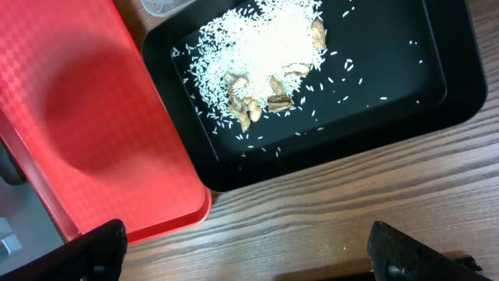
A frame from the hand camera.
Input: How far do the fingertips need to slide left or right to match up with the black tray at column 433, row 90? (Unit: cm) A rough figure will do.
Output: Right: 17 cm
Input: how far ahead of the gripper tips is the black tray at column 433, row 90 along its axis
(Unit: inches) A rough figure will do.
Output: 6 in
